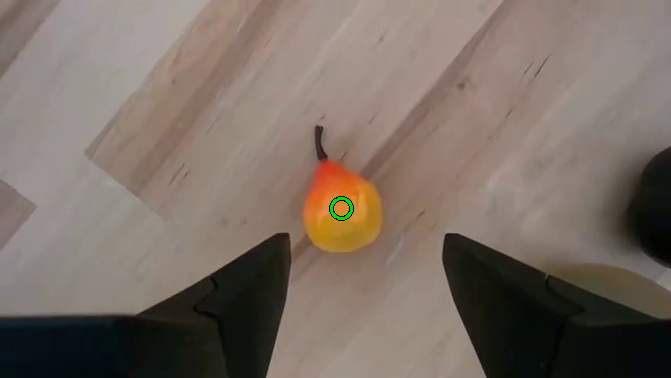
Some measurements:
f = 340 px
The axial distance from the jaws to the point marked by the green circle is 1.5 cm.
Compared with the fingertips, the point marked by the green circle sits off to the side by 0.9 cm to the left.
